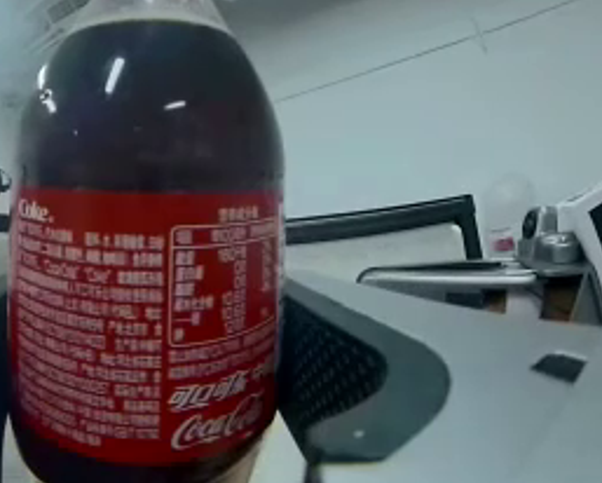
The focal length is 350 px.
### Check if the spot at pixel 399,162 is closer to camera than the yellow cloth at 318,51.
This image doesn't seem to have a yellow cloth in it.

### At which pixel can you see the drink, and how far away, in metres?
148,320, 0.07 meters

